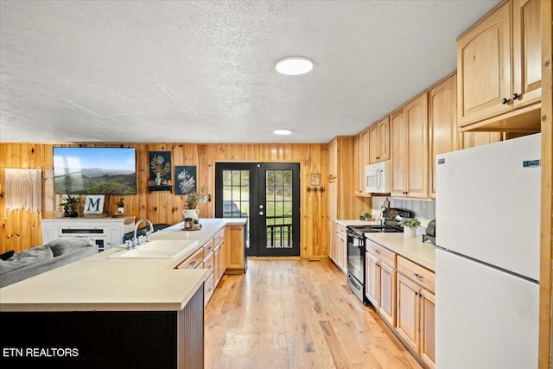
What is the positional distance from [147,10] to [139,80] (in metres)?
1.09

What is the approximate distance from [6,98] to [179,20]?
8.20 feet

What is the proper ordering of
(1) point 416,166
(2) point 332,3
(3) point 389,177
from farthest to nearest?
1. (3) point 389,177
2. (1) point 416,166
3. (2) point 332,3

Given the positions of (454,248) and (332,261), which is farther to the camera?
(332,261)

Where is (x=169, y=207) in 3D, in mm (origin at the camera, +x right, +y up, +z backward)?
(-2133, -466, -5996)

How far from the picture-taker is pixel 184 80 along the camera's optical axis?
244 cm

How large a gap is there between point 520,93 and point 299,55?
1.21 metres

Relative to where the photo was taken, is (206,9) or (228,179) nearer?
(206,9)

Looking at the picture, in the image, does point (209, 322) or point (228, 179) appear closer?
point (209, 322)

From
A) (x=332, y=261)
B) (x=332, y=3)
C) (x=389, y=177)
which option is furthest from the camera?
(x=332, y=261)

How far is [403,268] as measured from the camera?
2.57 metres

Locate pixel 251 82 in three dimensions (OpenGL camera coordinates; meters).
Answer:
(-0.20, 0.84, -2.48)

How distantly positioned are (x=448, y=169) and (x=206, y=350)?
2327mm

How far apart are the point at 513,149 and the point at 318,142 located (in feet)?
15.1

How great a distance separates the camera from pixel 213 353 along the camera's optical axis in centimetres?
250

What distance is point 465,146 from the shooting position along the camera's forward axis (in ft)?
7.09

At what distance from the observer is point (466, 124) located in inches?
66.8

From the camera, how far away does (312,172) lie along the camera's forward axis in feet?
19.7

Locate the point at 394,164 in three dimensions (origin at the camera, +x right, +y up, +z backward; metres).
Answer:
(1.38, 0.23, -3.51)

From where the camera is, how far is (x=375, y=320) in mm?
3166

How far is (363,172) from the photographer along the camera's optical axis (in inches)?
183

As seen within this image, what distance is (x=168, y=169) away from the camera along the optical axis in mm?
5969

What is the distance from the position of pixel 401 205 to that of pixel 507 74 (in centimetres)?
287
